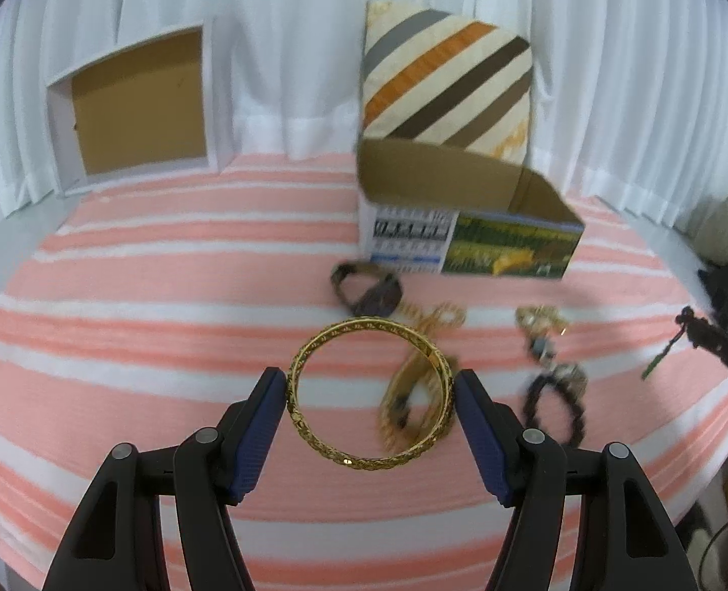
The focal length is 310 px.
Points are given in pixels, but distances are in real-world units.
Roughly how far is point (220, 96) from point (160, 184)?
0.20 metres

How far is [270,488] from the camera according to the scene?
16.3cm

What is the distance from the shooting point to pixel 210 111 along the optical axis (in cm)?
43.3

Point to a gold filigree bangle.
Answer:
(369, 394)

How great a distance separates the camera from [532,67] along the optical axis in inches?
19.47

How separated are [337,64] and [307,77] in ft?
0.22

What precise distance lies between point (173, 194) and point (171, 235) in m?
0.15

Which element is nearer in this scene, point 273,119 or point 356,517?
point 356,517

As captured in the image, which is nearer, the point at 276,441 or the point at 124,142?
the point at 276,441

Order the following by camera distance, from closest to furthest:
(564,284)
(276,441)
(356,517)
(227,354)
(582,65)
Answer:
(356,517), (276,441), (227,354), (564,284), (582,65)

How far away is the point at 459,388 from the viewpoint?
0.11 metres

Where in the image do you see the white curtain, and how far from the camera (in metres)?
(291,50), 0.446 metres

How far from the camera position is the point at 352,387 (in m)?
0.23

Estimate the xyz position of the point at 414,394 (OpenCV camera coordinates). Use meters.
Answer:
(0.038, 0.075, 0.226)

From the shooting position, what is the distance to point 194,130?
518 millimetres

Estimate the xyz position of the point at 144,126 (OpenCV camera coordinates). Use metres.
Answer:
(-0.493, -0.376, 0.490)

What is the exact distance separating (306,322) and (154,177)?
20.39 inches

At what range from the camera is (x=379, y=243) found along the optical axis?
1.014 ft

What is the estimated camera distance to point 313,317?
0.28 m
